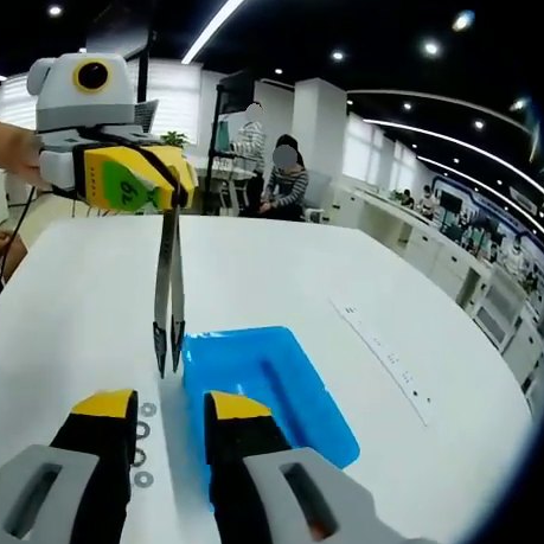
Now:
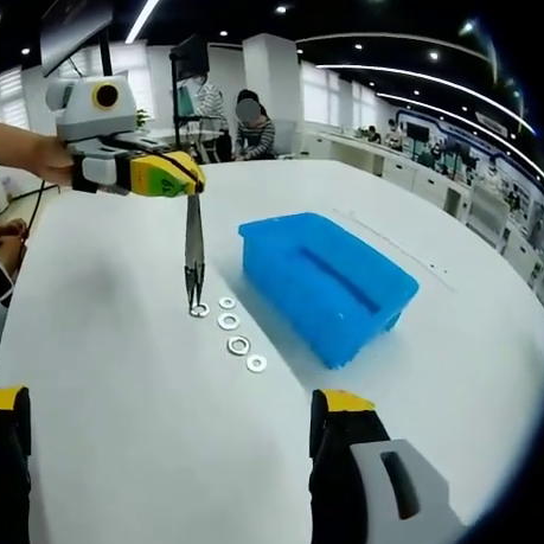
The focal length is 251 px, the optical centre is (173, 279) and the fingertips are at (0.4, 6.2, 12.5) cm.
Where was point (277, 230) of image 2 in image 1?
[233, 344]
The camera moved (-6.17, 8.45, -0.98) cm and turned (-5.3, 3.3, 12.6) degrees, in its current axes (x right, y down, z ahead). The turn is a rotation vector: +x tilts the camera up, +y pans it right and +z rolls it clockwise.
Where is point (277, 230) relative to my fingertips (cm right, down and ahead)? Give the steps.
Match in image 1: (233, 344)
Lens distortion: too large to triangulate
Depth by eye ≈ 26.1 cm
Right of the camera ≈ 11.7 cm
Down from the camera ≈ -5.5 cm
Offset = (right, down, depth) − fingertips = (11.7, -5.5, 26.1) − (0.4, 6.2, 12.5) = (11.3, -11.7, 13.6) cm
Would the fingertips close on that exact spot? no
